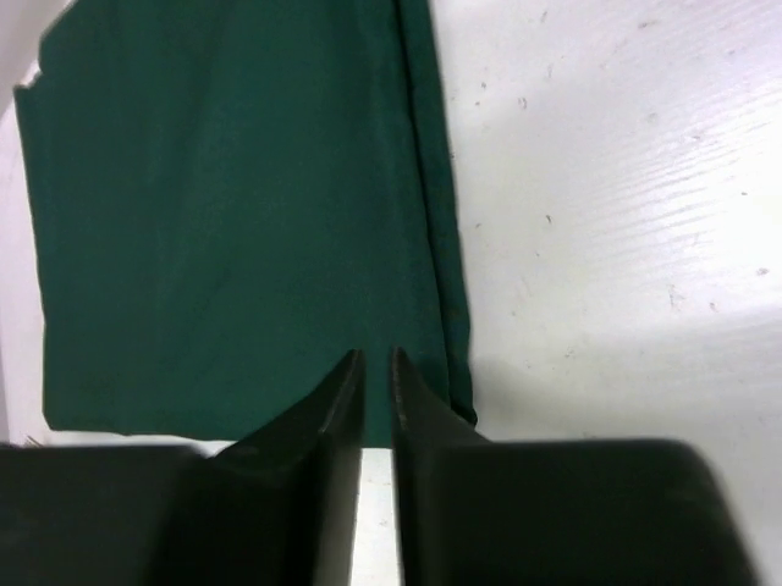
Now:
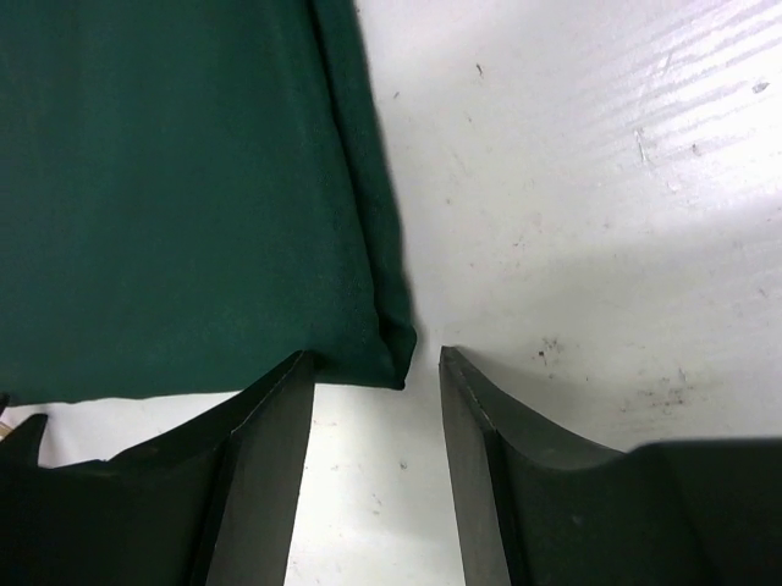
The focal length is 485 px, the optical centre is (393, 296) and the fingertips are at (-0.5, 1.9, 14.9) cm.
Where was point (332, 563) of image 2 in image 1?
out of view
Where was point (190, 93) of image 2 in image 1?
[297, 192]
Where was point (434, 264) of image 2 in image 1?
[496, 360]
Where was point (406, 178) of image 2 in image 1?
[479, 290]
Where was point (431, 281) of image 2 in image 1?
[493, 374]
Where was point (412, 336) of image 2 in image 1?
[474, 416]
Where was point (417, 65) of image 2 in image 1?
[498, 206]
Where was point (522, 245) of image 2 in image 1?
[572, 357]
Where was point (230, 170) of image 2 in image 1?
[324, 258]
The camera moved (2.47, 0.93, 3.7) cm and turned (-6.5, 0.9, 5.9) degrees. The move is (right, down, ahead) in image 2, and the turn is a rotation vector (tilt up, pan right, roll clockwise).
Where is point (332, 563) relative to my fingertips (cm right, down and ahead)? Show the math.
Match in image 1: out of view, so can't triangulate
Depth: about 20.5 cm
Right of the camera = (x - centre x) * depth / focal length = (332 - 393) * 20.5 / 485 = -2.6 cm
Down from the camera = (y - centre y) * depth / focal length = (563 - 296) * 20.5 / 485 = 11.3 cm
Offset = (right, down, depth) - fingertips = (-2.6, 11.3, 20.5) - (-0.5, 1.9, 14.9) = (-2.1, 9.4, 5.6) cm
If I closed now, would that point be between the fingertips? no
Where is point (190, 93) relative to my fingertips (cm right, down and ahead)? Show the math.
Match in image 1: (297, 192)
Lens distortion: small
Corrected for the turn = (297, 192) rotated by (6.5, -0.9, -5.9) degrees = (273, 144)
Disparity in x = 273 - 190 = 83 px
Pixels from centre = 273 - 393 = -120 px
Depth = (focal length * move right - pixels from centre * move ahead) / disparity = (485 * 2.47 - (-120) * 3.7) / 83 = (1197.95 - (-444)) / 83 = 1641.95 / 83 = 19.8 cm
Right of the camera: about -8.4 cm
Down from the camera: about -8.4 cm
Offset = (right, down, depth) - fingertips = (-8.4, -8.4, 19.8) - (-0.5, 1.9, 14.9) = (-7.9, -10.3, 4.9) cm
If I closed now, would that point be between the fingertips? no
